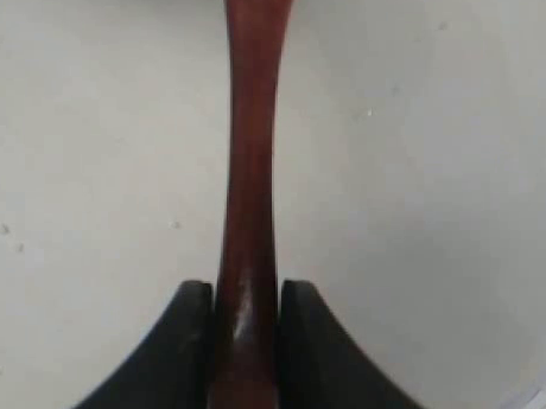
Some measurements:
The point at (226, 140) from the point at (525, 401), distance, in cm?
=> roughly 35 cm
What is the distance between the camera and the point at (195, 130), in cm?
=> roughly 23 cm
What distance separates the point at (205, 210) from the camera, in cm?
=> roughly 25 cm
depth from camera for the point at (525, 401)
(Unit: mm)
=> roughly 457 mm
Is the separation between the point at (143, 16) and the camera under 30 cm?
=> yes
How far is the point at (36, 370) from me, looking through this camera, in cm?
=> roughly 27 cm
